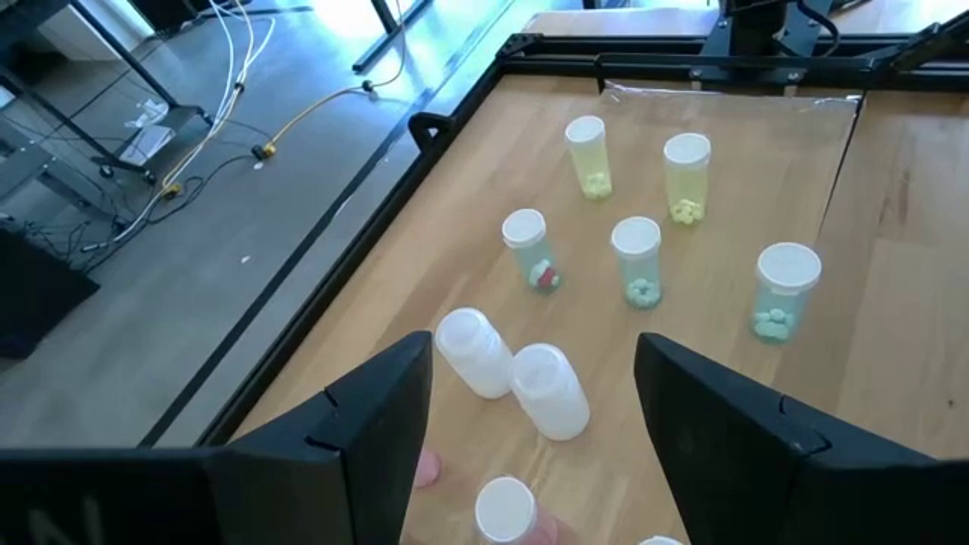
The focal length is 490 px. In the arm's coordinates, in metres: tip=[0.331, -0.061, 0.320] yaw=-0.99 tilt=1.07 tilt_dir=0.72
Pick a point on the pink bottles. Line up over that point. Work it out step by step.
Pink bottles: at (509, 513)
Going straight down, the gripper lands: below the picture
Offset right in the picture ≈ -0.034 m
Offset up in the picture ≈ 0.001 m
Picture right, in the arm's axes = (cos(yaw), sin(yaw)) = (cos(-0.99), sin(-0.99)) = (0.549, -0.836)
Picture up, in the arm's axes = (-sin(yaw), cos(yaw)) = (0.836, 0.549)
Move = offset right × picture right + offset up × picture up = -0.034 × (0.549, -0.836) + 0.001 × (0.836, 0.549) = (-0.018, 0.029) m
Goal = tip + move = (0.331, -0.061) + (-0.018, 0.029) = (0.313, -0.032) m
Distance to move = √((-0.018)² + 0.029²) = 0.034 m
Lined up to begin with (within 0.02 m)? 0.034 ≥ 0.02, so no
